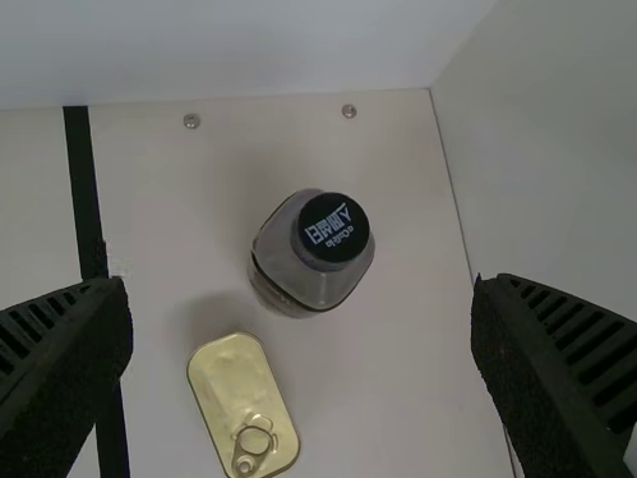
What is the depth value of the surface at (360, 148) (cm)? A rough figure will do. Approx. 46 cm.
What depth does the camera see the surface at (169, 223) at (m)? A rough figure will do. Approx. 0.41 m.
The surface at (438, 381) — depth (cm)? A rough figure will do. Approx. 42 cm.
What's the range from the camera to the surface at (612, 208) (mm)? Approx. 287 mm.
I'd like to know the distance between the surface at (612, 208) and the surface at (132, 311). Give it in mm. Approx. 337 mm.
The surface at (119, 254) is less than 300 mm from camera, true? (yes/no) No.
